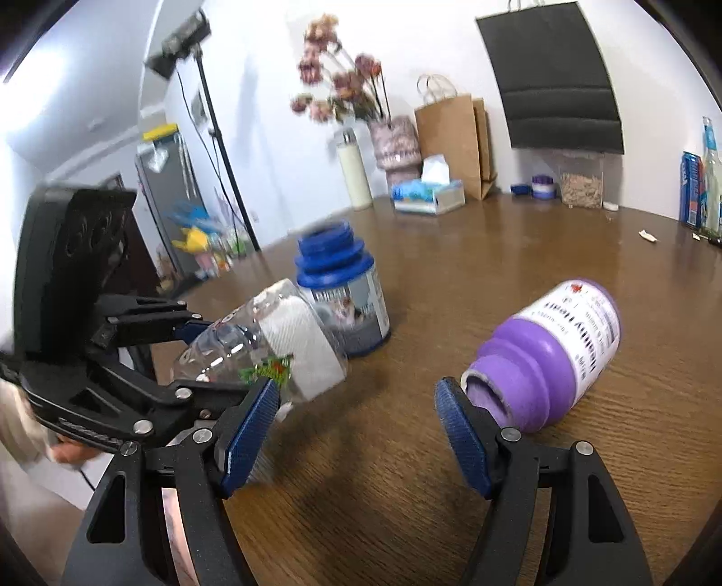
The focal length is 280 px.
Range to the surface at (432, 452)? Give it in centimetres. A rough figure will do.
14 cm
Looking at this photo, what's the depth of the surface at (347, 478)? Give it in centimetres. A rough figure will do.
14 cm
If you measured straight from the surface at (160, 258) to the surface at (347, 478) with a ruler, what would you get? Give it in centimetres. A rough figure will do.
361 cm
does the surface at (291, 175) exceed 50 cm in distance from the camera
Yes
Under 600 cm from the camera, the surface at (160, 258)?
Yes
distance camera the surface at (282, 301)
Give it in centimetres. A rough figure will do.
13 cm
